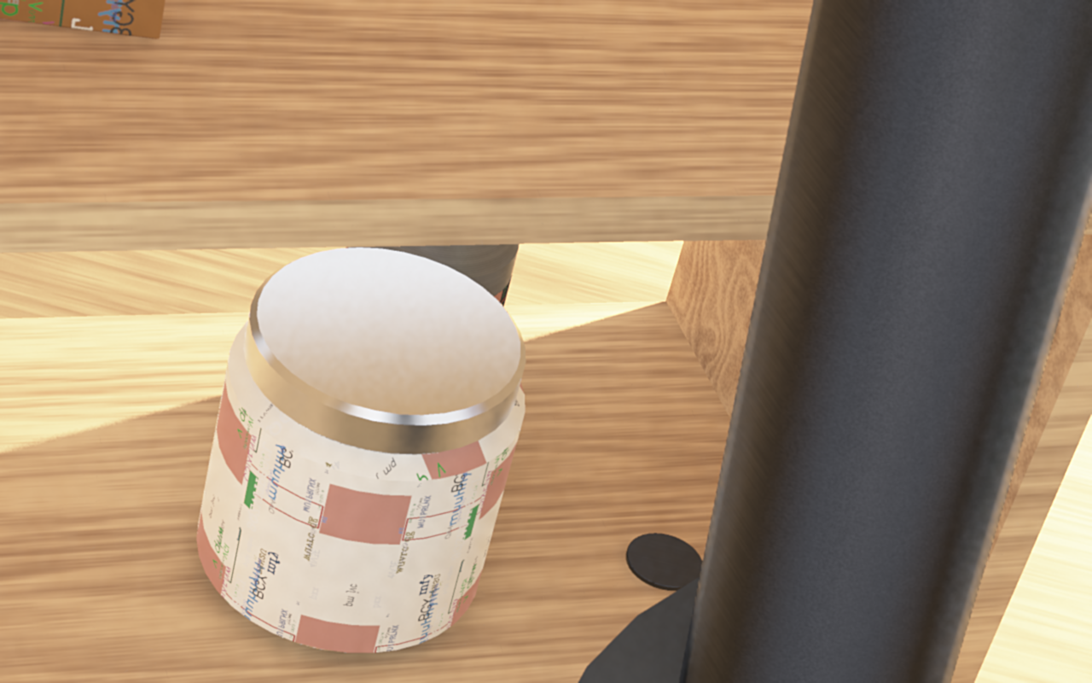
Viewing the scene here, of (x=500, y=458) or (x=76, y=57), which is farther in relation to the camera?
(x=500, y=458)

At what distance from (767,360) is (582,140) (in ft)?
0.46

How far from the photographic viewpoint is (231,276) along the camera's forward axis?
3.180ft

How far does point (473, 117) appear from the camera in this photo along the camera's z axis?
0.66m

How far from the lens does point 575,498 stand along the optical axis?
891mm

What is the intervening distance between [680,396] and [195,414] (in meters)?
0.18

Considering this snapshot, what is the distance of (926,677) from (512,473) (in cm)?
32.3

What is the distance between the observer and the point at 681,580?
866mm

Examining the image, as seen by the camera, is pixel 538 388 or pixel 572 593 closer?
pixel 572 593

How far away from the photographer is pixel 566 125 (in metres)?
0.67

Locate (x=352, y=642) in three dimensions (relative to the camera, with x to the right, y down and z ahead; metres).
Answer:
(-0.058, 0.090, 0.799)

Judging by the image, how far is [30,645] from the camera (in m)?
0.78

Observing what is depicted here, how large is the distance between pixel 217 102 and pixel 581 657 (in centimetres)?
25.9

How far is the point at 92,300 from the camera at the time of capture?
94.1cm

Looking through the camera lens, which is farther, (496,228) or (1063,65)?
(496,228)

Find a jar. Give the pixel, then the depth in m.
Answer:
(362, 450), 0.760 m

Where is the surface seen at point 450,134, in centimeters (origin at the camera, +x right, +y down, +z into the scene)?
(-2.3, -5.1, 65.5)

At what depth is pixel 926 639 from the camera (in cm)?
57.4
